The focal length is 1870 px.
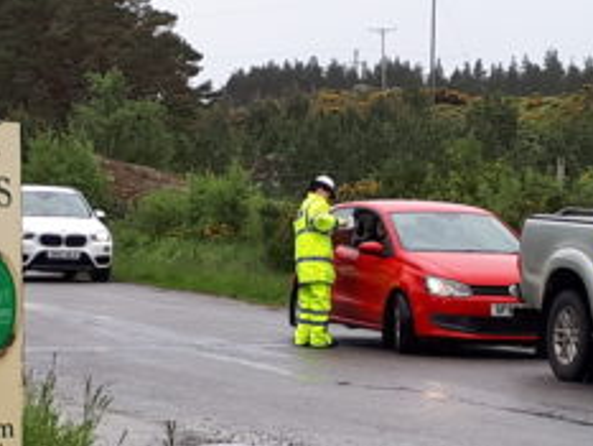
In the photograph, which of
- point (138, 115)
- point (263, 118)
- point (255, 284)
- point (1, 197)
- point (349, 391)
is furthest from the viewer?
point (263, 118)

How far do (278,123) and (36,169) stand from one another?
80.8ft

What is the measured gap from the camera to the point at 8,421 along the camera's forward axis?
4744 mm

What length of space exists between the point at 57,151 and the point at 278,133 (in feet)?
70.8

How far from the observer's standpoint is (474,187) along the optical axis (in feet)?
97.2

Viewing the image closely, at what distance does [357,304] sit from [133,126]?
3860cm

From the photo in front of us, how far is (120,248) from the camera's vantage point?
39201 mm

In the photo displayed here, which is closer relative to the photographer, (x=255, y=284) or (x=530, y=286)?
(x=530, y=286)

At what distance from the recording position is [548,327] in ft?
53.7

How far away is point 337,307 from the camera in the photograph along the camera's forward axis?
2031 cm

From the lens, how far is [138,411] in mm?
12802

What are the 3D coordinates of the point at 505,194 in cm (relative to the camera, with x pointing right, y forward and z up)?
(314, 2816, 42)

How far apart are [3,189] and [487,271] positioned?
14.2 m

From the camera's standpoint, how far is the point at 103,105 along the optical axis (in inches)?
2347

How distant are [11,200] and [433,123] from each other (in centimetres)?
5081

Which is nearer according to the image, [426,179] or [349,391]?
[349,391]

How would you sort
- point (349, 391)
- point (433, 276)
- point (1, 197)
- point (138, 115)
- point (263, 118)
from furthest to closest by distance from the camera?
1. point (263, 118)
2. point (138, 115)
3. point (433, 276)
4. point (349, 391)
5. point (1, 197)

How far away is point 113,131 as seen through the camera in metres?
57.3

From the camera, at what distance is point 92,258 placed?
30.8 meters

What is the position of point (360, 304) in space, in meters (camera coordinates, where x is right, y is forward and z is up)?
(0.67, 19.71, -0.86)

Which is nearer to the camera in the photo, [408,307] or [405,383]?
[405,383]

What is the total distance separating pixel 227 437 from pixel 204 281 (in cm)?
1839

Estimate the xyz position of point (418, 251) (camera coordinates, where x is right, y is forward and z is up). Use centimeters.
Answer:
(125, 1920, -29)
